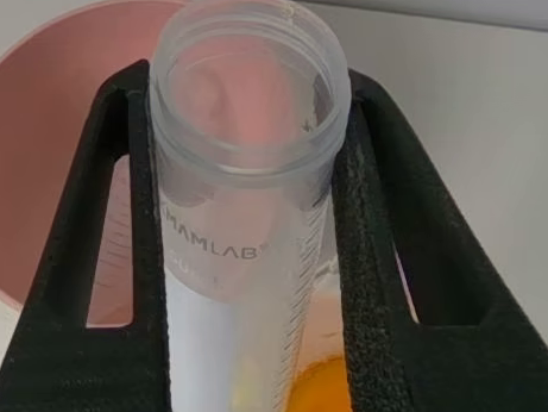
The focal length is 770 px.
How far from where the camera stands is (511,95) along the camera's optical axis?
1.277 feet

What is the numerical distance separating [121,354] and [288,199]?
0.045 m

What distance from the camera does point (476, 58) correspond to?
39.9 centimetres

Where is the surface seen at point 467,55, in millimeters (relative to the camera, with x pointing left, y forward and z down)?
(-98, 401, -78)

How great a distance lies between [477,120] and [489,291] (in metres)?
0.313

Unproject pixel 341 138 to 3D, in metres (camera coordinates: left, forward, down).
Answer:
(-0.010, 0.116, -0.010)

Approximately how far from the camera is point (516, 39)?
1.319 feet

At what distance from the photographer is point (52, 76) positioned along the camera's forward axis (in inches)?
13.55

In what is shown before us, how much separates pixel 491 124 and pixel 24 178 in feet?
0.738

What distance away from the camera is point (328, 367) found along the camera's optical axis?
1.114 ft

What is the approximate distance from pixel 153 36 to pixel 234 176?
25.1cm

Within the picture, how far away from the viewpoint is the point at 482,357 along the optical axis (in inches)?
3.13

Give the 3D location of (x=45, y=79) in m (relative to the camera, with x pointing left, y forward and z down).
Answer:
(0.106, 0.343, -0.058)

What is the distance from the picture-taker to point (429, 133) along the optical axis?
0.384 metres

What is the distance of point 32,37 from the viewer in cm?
32.7

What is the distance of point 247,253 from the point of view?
4.92 inches

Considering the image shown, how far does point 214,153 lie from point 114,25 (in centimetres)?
25.3
